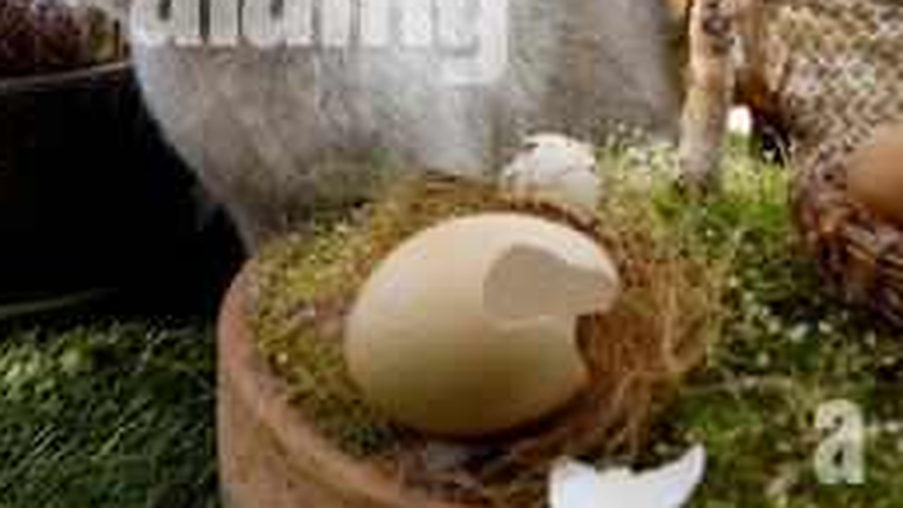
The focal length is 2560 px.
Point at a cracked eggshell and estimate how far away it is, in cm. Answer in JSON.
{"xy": [477, 324], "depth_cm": 79.8}
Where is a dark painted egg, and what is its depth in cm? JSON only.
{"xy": [12, 22], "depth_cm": 106.6}
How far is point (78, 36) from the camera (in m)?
1.09
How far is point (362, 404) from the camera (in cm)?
83.9
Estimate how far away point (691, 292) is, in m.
0.87
